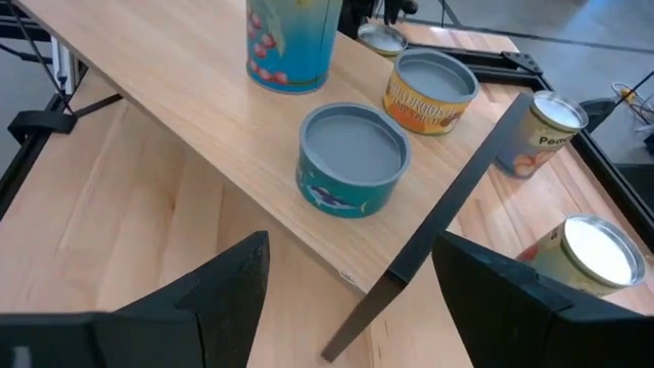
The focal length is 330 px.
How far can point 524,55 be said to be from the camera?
2.112ft

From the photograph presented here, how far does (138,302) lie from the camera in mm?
62

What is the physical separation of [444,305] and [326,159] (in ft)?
0.752

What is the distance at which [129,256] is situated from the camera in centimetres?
30.7

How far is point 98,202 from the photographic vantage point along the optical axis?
33.3cm

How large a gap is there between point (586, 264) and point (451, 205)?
0.192 metres

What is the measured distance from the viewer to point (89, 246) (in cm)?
30.5

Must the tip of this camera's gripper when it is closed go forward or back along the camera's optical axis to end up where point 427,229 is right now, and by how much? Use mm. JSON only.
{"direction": "forward", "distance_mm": 45}

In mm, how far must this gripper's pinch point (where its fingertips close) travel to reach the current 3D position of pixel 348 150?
93

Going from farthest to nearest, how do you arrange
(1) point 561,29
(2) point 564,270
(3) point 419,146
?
(1) point 561,29
(2) point 564,270
(3) point 419,146

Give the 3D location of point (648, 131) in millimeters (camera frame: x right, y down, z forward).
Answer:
(2188, -373, 2220)

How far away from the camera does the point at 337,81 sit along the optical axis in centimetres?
27.8

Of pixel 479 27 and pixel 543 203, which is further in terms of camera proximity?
pixel 479 27

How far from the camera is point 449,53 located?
23.91 inches

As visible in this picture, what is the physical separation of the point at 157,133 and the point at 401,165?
0.326m

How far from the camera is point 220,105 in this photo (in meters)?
0.236

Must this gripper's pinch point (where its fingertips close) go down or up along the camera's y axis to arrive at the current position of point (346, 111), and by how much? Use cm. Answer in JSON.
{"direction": "up", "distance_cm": 6.5}

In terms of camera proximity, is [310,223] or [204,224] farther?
[204,224]

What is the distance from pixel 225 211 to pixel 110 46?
0.176 metres

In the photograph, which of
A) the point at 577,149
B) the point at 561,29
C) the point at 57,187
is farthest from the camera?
the point at 561,29

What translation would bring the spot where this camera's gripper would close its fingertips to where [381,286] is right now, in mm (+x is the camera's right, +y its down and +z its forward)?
(15, 26, 39)

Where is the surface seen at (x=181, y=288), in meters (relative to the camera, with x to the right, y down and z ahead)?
(-0.029, 0.021, 0.067)

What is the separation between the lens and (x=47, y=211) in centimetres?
32.0

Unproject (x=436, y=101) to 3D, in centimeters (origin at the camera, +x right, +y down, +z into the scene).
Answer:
(7.8, -5.9, 22.9)

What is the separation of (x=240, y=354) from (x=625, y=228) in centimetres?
55.2

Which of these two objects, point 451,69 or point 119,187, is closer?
point 451,69

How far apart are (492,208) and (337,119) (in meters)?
0.302
